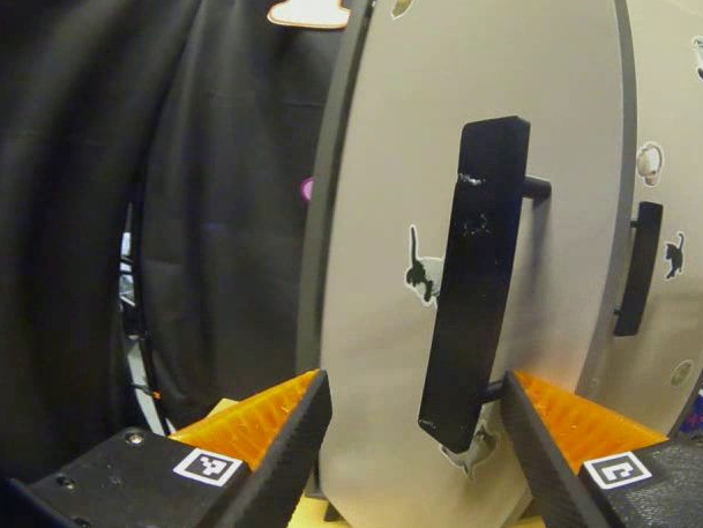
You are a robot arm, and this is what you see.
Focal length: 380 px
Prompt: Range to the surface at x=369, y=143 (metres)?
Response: Somewhere near 0.256 m.

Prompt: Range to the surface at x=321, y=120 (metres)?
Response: Somewhere near 0.646 m.

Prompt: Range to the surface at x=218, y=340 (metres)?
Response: Somewhere near 0.772 m.

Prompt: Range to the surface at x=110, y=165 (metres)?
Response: Somewhere near 0.514 m.

